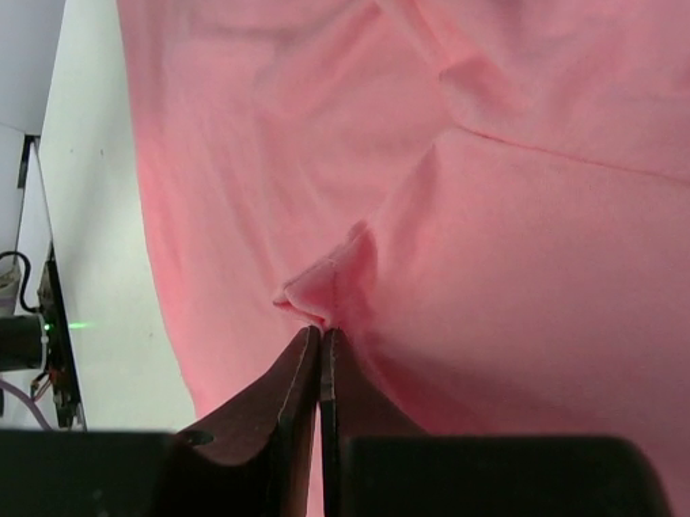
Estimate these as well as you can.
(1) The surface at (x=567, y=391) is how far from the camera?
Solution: 134 millimeters.
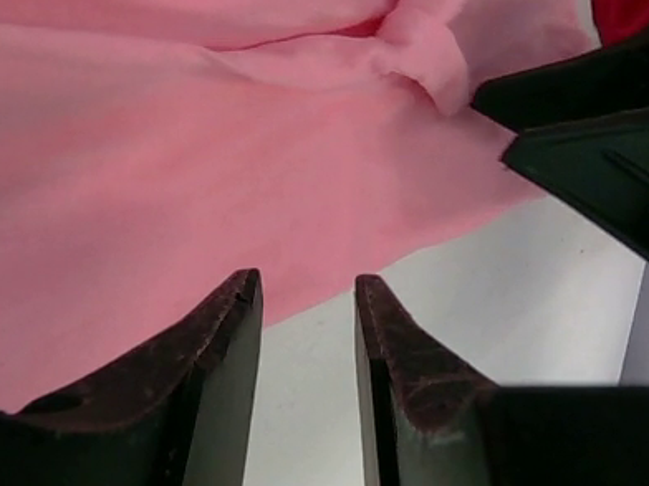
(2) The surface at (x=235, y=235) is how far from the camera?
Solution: 229 millimeters.
